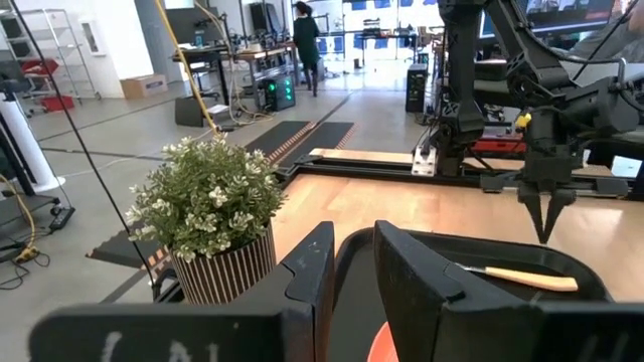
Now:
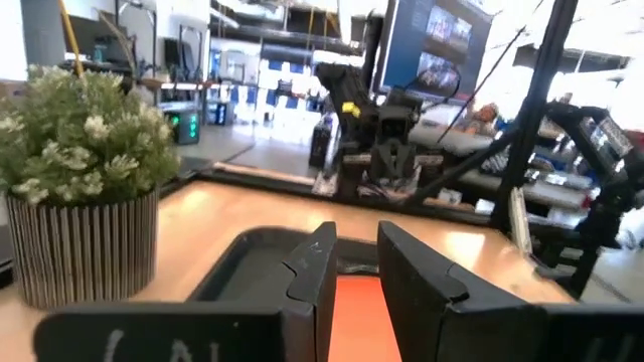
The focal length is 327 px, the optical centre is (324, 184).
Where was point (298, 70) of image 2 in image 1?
[384, 5]
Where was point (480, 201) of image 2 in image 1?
[616, 159]
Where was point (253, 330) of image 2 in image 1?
on the gripper
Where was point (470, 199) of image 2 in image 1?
[604, 158]
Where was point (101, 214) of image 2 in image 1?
[232, 257]
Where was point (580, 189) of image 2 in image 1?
out of view
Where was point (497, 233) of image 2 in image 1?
[640, 207]
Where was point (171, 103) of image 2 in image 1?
[265, 70]
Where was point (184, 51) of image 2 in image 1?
[269, 14]
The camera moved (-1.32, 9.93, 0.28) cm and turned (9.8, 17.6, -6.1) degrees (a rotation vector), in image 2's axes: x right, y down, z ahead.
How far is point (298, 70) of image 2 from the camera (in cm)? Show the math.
In image 1: (384, 5)
Lens distortion: small
Without the rotation = (384, 5) rotated by (-9.8, -17.6, 6.1) degrees = (296, 76)
Shift in y = 76 - 70 = 6 px, too small to triangulate
Estimated depth ≈ 526.3 cm
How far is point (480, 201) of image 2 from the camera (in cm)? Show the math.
In image 1: (616, 159)
Lens distortion: small
Without the rotation = (616, 159) rotated by (-9.8, -17.6, 6.1) degrees = (470, 236)
Shift in y = 236 - 201 = 35 px
Pixels from centre = 236 - 184 = 52 px
Depth = (focal length * move down - pixels from centre * move ahead) / shift = (327 * 9.93 - 52 * 0.28) / 35 = (3247.11 - 14.56) / 35 = 3232.55 / 35 = 92.4 cm
